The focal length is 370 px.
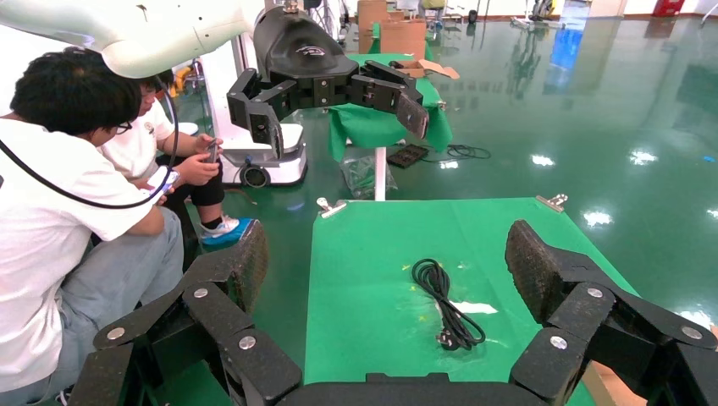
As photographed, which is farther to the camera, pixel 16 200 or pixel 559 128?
pixel 559 128

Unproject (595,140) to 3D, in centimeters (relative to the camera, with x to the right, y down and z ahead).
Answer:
(145.5, -41.3, 227.7)

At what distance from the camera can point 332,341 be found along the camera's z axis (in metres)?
0.58

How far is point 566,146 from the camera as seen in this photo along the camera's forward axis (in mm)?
2208

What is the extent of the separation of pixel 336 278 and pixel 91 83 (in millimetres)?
672

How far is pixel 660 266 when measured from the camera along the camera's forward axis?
4.605 ft

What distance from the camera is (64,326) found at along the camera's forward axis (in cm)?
82.9

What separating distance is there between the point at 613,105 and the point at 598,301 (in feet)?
10.96

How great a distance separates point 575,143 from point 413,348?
2.17 metres

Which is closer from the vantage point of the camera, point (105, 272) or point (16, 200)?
point (16, 200)

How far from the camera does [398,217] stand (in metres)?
0.86

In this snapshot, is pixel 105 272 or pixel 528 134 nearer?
pixel 105 272

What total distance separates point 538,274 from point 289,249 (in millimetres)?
1710

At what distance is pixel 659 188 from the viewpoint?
1.85 m

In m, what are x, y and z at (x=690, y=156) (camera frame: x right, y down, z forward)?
(1.906, -0.297, 2.118)

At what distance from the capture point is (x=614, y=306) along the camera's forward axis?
9.7 centimetres

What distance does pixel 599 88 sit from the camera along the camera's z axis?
301.8 centimetres

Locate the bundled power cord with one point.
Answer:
(449, 304)
